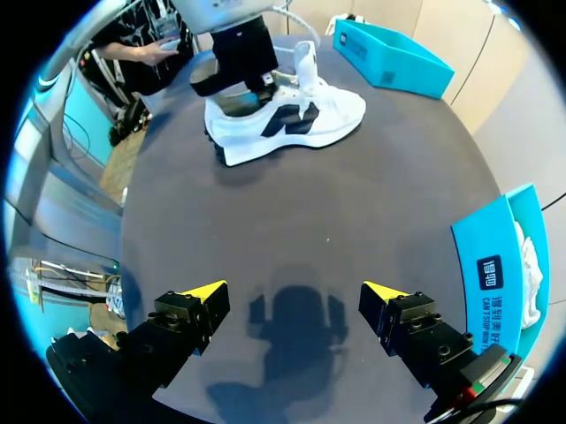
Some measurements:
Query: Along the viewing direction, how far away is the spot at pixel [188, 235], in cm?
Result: Somewhere near 25.9 cm.
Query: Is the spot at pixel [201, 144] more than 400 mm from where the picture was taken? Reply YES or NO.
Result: NO
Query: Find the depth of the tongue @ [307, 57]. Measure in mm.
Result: Somewhere near 197 mm.
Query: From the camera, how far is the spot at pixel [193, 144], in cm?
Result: Close to 32.0 cm.
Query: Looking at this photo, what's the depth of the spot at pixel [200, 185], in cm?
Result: I'd estimate 28.7 cm.
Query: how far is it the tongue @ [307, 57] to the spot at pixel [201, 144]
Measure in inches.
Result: Close to 10.0 in.
